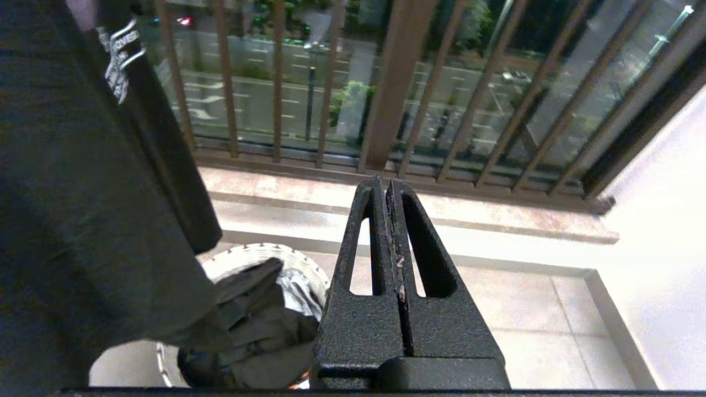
Measured from the camera, the laundry basket at (x=287, y=261) is 886 mm away.
In this image, the depth of the spot at (x=257, y=192) is roughly 1067 mm.
From the camera's viewpoint, the farther of the spot at (x=415, y=106) and the spot at (x=597, y=343) is the spot at (x=597, y=343).
The Euclidean distance from the laundry basket at (x=287, y=261) to the spot at (x=597, y=343) measures 1119 mm.
Looking through the camera, the spot at (x=180, y=363) is about 716 mm away.
Measured from the camera, the closer of the spot at (x=567, y=240) and the spot at (x=130, y=376) is the spot at (x=130, y=376).
The distance from the camera to the spot at (x=626, y=114) is 1041 mm.
